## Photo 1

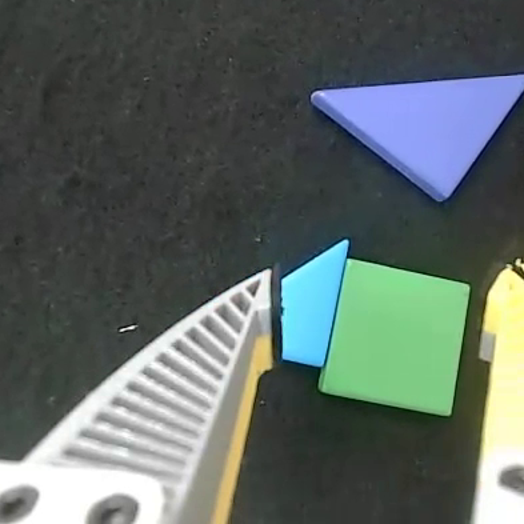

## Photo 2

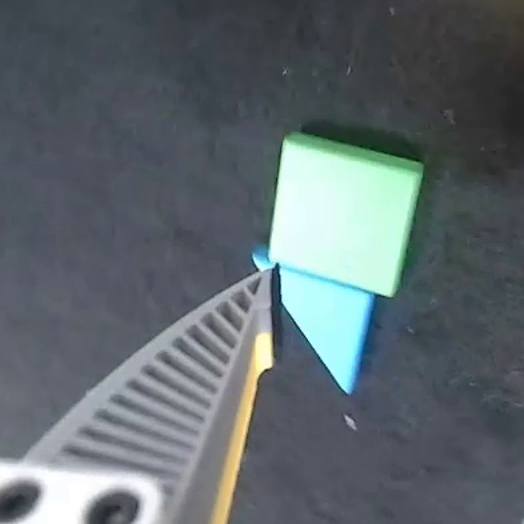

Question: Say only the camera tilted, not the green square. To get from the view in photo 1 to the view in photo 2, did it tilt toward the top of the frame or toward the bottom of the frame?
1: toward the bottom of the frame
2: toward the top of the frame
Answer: 1

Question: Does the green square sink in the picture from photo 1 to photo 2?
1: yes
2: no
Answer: 2

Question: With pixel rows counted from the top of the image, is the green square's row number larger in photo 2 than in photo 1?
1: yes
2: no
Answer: 2

